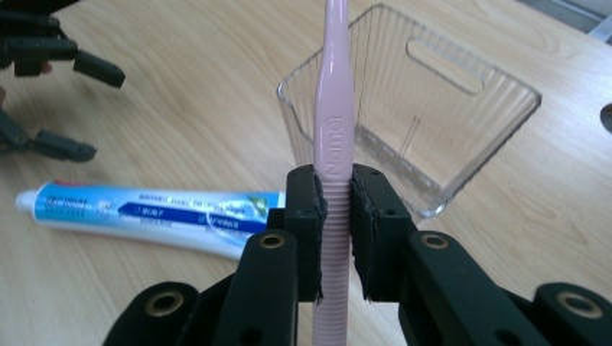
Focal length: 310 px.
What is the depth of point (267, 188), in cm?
26.8
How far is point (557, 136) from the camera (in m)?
0.276
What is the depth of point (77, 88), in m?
0.336
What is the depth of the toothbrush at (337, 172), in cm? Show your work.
Physical size ≈ 1.1 cm
Opposite edges: (314, 172), (351, 173)
Apparent size = sqrt((351 - 314)^2 + (173 - 172)^2) = 37 px
Distance from the camera = focal length * physical size / apparent size = 310 * 1.1 / 37 = 9.2 cm
